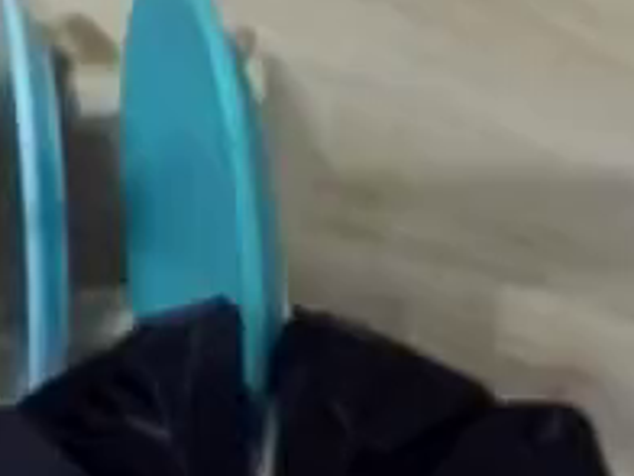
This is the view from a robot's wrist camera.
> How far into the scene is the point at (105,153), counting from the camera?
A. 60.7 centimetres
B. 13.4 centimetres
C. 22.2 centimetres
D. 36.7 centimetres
D
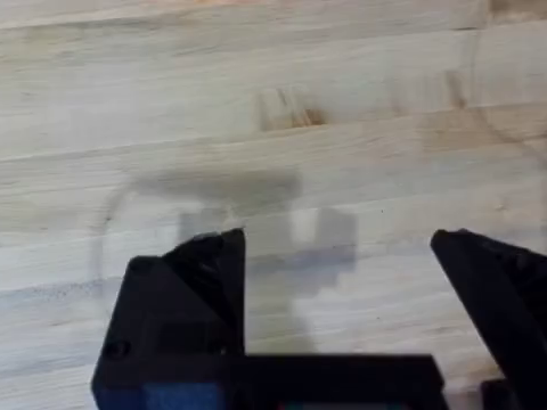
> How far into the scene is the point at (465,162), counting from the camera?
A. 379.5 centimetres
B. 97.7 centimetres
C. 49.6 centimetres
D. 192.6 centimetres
C
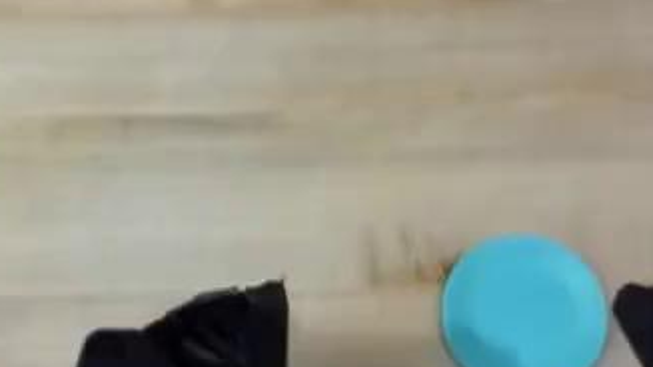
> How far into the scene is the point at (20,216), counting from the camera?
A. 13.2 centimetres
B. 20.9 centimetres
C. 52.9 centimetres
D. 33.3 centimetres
C
